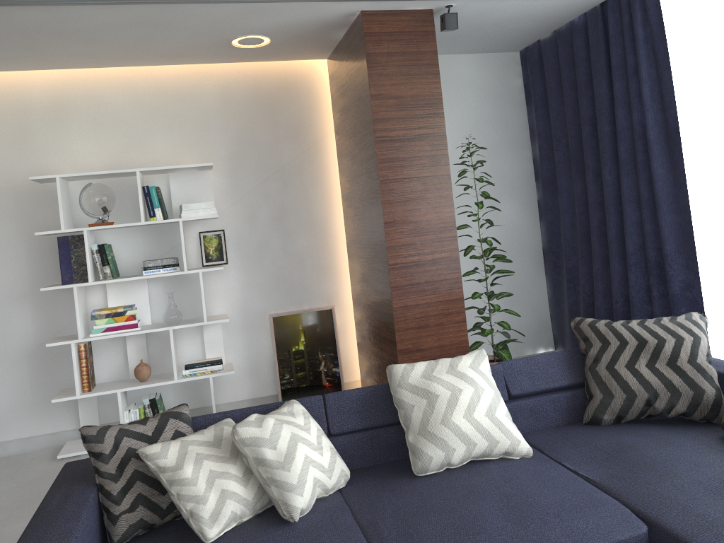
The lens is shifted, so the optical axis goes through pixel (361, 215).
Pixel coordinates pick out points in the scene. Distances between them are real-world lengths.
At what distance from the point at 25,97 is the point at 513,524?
4046 mm

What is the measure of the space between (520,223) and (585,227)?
645mm

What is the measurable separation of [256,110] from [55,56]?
1375 millimetres

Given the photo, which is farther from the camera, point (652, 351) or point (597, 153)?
point (597, 153)

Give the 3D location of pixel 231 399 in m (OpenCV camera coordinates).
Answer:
(-0.95, 1.34, 4.56)

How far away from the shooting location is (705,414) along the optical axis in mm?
2595

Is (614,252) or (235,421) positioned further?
(614,252)

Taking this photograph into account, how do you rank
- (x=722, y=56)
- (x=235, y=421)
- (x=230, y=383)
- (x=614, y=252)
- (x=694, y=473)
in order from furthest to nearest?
(x=230, y=383) > (x=614, y=252) > (x=722, y=56) > (x=235, y=421) > (x=694, y=473)

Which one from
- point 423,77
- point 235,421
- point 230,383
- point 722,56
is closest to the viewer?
point 235,421

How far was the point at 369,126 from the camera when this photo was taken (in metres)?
3.77

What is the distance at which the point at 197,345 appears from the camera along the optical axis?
452 centimetres

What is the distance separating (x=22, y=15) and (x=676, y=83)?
11.8ft

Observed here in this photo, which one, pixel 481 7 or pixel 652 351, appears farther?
pixel 481 7

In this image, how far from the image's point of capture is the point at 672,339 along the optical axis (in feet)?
8.94

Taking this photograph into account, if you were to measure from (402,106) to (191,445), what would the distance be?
2.28 m

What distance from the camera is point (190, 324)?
4209 mm

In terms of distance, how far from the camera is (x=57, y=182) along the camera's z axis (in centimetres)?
403

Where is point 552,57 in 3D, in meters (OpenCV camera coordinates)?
(1.42, -1.18, 4.67)

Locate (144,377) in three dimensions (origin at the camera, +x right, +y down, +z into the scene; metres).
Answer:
(-1.46, 1.09, 4.20)

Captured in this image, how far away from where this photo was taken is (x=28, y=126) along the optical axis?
4287 millimetres

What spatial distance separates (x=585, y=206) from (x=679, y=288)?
99 cm

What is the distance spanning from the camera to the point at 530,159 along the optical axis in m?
5.09

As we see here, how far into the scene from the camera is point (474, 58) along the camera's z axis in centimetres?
500
